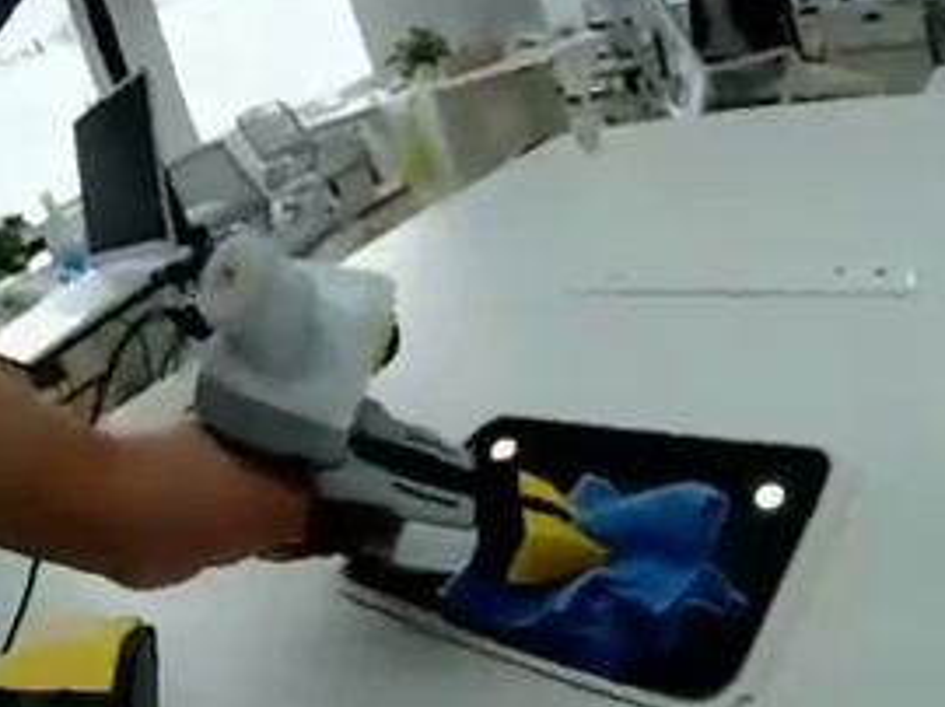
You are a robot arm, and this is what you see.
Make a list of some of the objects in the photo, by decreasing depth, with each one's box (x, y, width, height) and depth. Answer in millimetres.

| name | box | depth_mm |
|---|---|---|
| green potted plant | [388, 28, 64, 56] | 4421 |
| gray office chair | [168, 140, 102, 94] | 3297 |
| black computer monitor | [74, 74, 104, 182] | 898 |
| blue cloth | [441, 476, 308, 203] | 278 |

